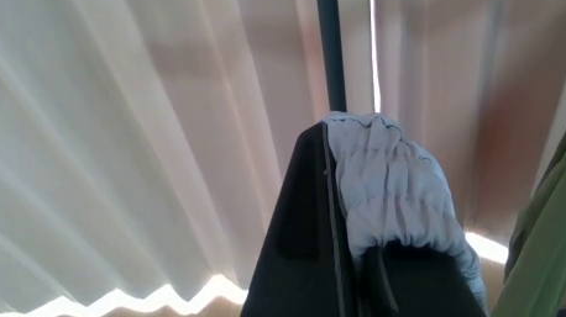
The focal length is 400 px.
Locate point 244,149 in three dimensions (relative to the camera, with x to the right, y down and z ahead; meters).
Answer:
(-0.085, -0.019, 0.880)

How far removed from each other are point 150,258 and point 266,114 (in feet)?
1.900

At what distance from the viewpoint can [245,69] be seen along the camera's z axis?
74.9cm

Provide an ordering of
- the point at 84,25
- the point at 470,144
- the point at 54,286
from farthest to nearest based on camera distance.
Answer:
1. the point at 54,286
2. the point at 470,144
3. the point at 84,25

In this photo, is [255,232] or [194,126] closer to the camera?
[194,126]

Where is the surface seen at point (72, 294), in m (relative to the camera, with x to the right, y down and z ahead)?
(-0.633, 0.409, 1.236)

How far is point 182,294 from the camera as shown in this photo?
49.83 inches

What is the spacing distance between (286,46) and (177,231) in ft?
1.919

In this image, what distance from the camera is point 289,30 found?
0.689 m

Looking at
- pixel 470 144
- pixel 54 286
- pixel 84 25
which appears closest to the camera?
pixel 84 25

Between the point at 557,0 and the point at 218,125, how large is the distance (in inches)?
26.89

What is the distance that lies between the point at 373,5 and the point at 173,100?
1.343ft

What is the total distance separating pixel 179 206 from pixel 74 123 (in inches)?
12.17

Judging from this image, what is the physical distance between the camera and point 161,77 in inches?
29.34

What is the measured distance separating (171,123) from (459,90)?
0.598 metres

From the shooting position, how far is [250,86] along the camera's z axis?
2.541 feet

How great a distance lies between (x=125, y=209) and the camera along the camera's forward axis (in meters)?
0.978

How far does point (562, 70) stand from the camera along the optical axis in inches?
31.34

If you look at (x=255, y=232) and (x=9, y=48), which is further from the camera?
(x=255, y=232)

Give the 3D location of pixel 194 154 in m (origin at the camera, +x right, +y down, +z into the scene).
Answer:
(-0.191, -0.008, 0.881)

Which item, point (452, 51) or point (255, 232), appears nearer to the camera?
point (452, 51)

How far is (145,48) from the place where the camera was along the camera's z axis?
70.3 cm

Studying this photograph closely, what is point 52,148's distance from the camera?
83.6 centimetres
